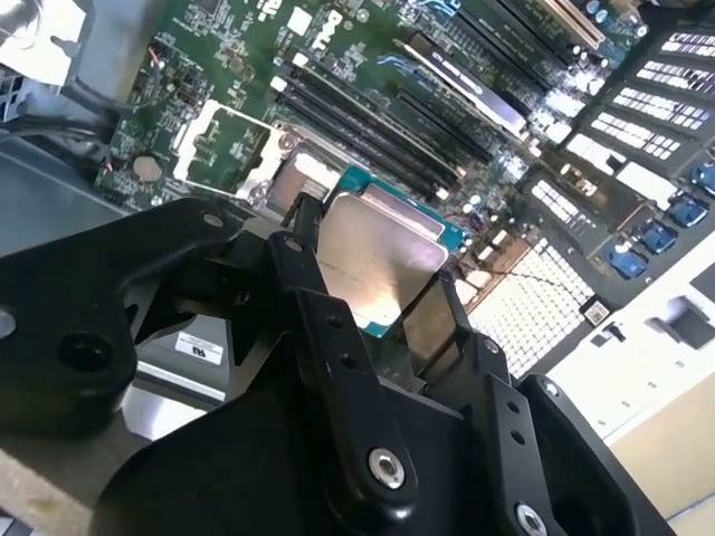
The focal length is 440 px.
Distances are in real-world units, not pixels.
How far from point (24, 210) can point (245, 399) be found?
1.187ft

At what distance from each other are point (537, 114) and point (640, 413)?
1.484 ft

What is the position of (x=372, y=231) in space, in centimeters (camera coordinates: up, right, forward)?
(1.1, 0.5, 13.6)

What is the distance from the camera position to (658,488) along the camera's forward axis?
238.1cm

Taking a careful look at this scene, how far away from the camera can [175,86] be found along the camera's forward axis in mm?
300

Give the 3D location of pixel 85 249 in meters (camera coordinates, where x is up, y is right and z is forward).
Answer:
(0.003, -0.048, 0.077)

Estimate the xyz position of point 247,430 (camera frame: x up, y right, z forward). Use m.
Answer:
(-0.025, -0.017, 0.067)

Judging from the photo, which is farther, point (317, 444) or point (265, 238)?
point (265, 238)

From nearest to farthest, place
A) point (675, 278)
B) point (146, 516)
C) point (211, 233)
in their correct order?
point (146, 516)
point (211, 233)
point (675, 278)

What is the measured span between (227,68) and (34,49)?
0.115m

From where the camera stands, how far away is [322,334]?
0.081 m

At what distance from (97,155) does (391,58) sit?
0.775 ft

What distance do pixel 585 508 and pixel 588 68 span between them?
0.318 metres

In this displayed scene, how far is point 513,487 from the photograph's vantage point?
0.071 meters

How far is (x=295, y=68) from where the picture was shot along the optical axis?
293mm

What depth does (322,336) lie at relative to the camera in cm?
8.0

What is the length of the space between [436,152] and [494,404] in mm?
275

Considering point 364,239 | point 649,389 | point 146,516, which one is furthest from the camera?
point 649,389

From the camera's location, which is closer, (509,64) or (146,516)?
(146,516)

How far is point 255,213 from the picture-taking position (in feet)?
1.172

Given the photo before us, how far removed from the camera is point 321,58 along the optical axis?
301 mm

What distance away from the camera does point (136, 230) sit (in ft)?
0.288
